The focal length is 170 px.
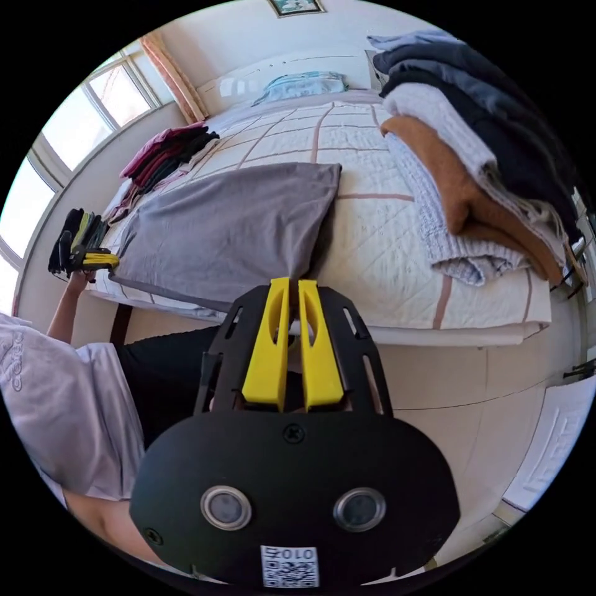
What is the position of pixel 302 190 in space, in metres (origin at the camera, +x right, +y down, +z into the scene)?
(0.007, -0.160, 0.216)

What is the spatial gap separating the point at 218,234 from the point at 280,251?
4.29 inches

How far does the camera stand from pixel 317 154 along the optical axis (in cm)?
26.9

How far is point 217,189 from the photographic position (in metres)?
0.250

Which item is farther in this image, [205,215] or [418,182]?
[205,215]

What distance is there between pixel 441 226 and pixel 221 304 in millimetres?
286

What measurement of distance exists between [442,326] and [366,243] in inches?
5.59

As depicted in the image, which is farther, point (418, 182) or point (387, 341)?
point (387, 341)

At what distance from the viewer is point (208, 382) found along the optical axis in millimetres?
61

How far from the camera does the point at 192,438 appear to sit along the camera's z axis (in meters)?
0.040

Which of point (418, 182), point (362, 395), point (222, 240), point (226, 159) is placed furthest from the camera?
point (226, 159)

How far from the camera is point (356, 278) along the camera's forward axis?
0.605ft

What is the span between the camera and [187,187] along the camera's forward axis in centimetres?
27.0

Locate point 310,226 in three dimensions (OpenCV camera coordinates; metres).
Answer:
(0.015, -0.090, 0.191)

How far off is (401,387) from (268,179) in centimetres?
80.9

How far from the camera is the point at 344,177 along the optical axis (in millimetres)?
223

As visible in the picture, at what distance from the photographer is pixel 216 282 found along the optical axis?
225 millimetres

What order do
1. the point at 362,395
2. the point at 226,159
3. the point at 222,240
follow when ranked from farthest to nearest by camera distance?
1. the point at 226,159
2. the point at 222,240
3. the point at 362,395

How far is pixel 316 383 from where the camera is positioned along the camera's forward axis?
64mm

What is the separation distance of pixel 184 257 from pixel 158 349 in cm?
18.2

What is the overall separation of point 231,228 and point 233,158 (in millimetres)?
314

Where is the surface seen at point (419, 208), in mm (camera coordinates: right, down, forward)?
(140, -110, 154)

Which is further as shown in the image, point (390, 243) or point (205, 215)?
point (205, 215)
